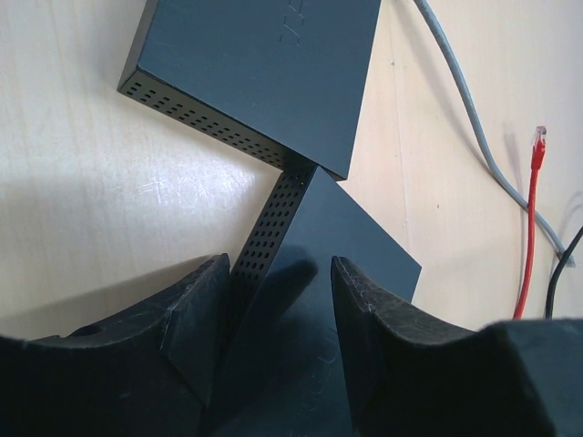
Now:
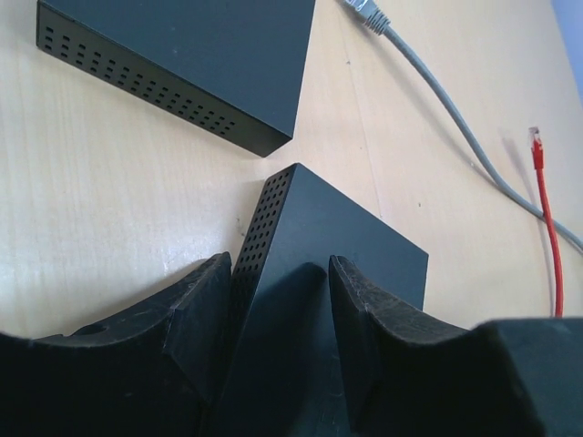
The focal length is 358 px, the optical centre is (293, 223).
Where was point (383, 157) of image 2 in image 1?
[409, 163]
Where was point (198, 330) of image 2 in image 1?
on the gripper
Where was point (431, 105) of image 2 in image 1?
[456, 98]
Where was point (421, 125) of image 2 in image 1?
[445, 122]
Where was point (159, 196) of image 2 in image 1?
[221, 234]
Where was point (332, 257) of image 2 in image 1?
on the gripper
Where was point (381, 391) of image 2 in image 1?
on the gripper
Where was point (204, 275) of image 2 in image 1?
on the gripper
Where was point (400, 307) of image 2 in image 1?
on the gripper
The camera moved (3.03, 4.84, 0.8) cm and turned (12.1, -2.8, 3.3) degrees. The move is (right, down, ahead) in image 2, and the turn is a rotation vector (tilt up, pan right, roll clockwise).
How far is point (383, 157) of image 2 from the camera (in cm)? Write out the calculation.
Match in image 1: (409, 163)
Lens distortion: small
Without the rotation = (409, 163) rotated by (-12.1, 2.8, -3.3) degrees = (425, 232)
Parallax in y = 232 - 157 = 75 px
Pixels from centre = 232 - 223 = 9 px
Depth = (focal length * move down - pixels from centre * move ahead) / parallax = (358 * 4.84 - 9 * 0.8) / 75 = (1732.72 - 7.2) / 75 = 1725.52 / 75 = 23.0 cm
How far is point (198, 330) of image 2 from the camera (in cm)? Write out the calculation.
Match in image 1: it moves with the camera, so can't triangulate
Estimated depth: about 9.9 cm
